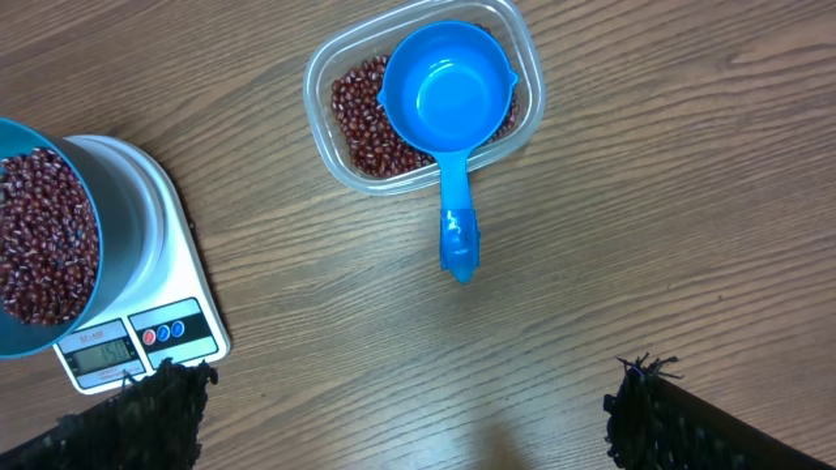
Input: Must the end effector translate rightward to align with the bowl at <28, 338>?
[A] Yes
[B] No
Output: [B]
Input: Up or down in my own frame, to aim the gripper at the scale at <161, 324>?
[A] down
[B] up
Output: [A]
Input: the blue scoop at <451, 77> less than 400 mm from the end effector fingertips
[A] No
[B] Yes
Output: [B]
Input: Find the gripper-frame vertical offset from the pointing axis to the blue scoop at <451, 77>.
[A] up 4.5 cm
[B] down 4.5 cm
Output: [A]
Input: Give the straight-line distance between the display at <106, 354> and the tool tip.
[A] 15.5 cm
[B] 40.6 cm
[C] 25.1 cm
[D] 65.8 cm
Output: [B]
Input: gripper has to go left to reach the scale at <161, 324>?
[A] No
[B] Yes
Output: [B]
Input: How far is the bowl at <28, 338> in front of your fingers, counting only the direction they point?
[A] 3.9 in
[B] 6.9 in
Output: [B]
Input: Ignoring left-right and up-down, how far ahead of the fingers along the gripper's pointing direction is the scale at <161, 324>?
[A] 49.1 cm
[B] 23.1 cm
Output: [B]
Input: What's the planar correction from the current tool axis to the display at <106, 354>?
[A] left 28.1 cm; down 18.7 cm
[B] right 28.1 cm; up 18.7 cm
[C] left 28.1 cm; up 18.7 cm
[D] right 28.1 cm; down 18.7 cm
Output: [A]
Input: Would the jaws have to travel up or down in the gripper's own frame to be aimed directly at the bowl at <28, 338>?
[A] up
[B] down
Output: [B]
